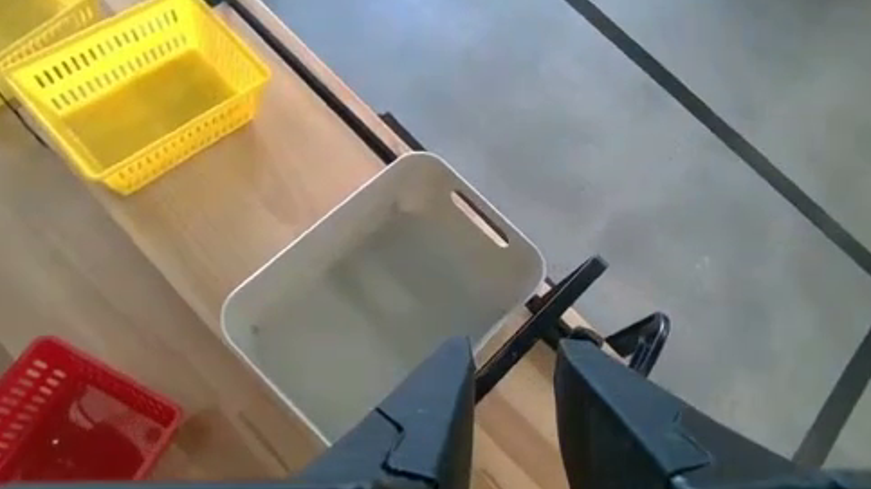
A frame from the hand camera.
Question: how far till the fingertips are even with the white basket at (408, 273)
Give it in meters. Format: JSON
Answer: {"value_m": 0.36}

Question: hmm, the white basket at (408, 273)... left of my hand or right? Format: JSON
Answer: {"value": "left"}

